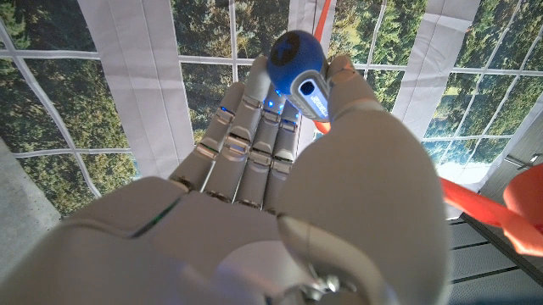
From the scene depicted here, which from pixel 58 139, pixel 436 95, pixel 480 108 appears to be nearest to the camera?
pixel 58 139

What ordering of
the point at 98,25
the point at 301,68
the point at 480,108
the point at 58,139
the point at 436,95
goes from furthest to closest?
the point at 480,108
the point at 436,95
the point at 58,139
the point at 98,25
the point at 301,68

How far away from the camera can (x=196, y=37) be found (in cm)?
39.0

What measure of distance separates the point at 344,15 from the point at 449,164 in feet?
2.192

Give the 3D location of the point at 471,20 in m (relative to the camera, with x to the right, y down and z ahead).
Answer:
(0.503, -0.328, 0.483)

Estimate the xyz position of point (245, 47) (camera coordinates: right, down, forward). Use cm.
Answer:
(-6.4, -22.4, 41.1)

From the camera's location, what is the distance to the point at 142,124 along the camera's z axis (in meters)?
0.455

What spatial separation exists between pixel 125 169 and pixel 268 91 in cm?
55.5

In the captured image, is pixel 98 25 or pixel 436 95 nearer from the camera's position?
pixel 98 25

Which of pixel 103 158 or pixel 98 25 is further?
pixel 103 158

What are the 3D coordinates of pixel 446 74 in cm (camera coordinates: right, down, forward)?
(49.1, -22.4, 53.8)

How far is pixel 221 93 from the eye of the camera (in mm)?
449

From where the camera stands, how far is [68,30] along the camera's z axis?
1.151 ft

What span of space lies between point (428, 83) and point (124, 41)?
758 mm

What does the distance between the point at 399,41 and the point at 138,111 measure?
0.650m

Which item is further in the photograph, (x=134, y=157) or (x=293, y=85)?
(x=134, y=157)

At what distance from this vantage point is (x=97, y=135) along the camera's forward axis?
0.451 m

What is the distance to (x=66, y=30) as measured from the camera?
35.1 cm

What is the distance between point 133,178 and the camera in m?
0.523

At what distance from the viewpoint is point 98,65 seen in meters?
0.387

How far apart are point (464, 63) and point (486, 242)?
6.201ft

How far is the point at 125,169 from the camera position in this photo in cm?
50.5

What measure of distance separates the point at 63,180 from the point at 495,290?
241.1 cm
